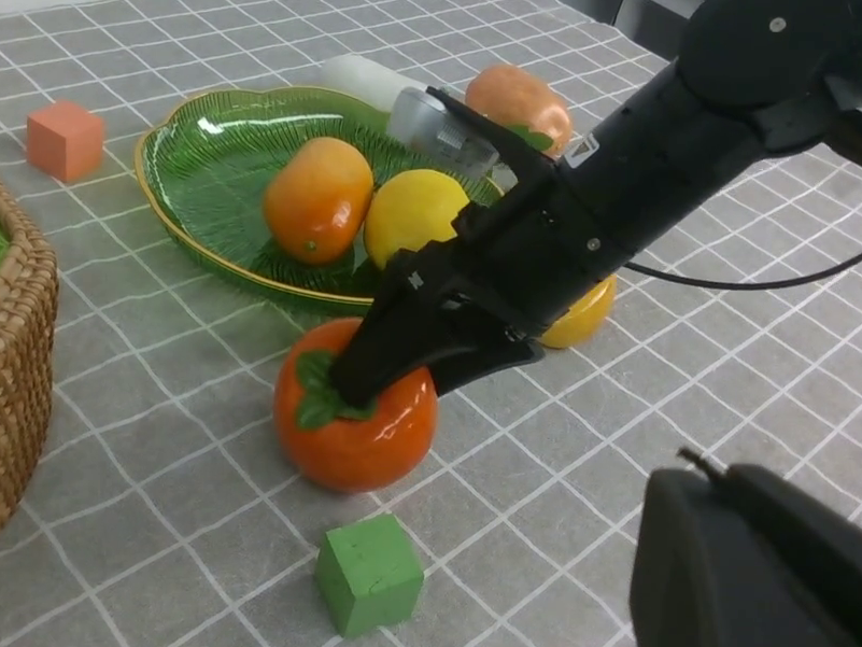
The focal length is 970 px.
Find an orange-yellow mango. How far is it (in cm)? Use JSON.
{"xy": [319, 198], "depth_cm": 61.9}
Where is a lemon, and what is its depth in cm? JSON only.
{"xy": [415, 214], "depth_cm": 61.1}
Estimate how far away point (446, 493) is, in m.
0.53
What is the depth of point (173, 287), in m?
0.61
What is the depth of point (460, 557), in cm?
49.3
